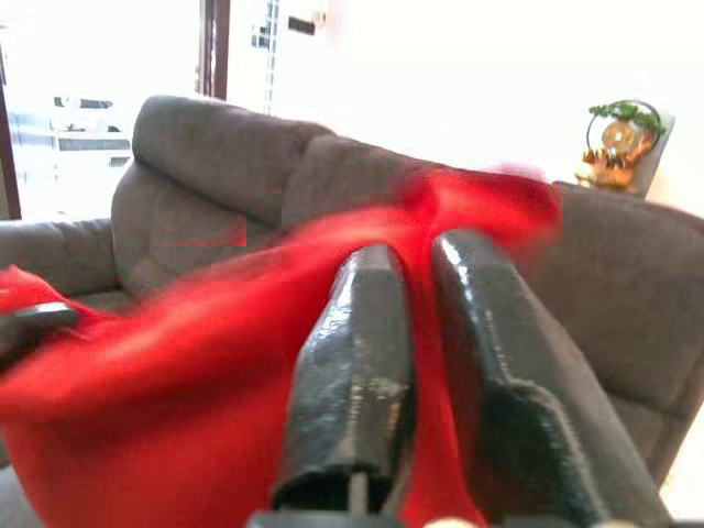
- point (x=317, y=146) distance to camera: 83cm
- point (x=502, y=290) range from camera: 6cm
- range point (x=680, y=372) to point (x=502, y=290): 57cm
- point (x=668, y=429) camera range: 51cm
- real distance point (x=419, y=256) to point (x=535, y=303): 3cm
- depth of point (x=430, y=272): 8cm
